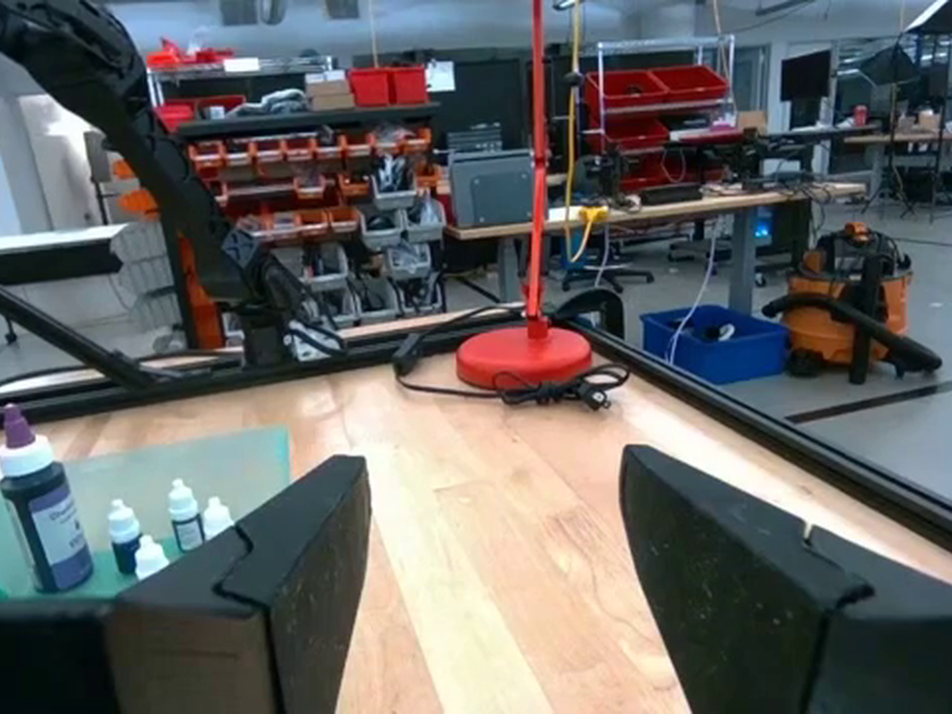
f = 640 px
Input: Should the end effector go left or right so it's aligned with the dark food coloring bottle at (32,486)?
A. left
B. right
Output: A. left
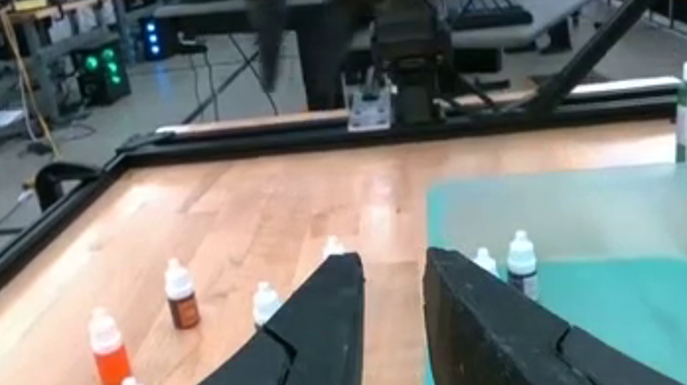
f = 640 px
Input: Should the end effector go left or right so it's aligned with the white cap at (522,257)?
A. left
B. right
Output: B. right
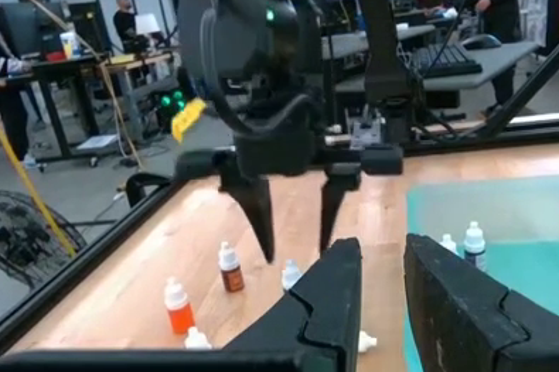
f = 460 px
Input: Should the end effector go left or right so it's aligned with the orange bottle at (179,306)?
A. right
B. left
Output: B. left
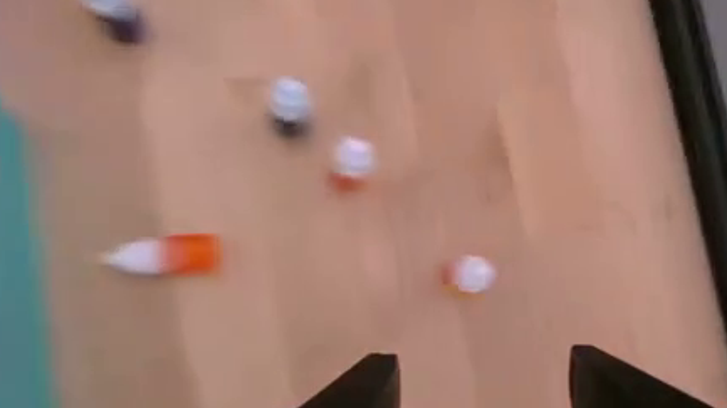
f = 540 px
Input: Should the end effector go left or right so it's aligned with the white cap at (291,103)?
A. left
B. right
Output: A. left
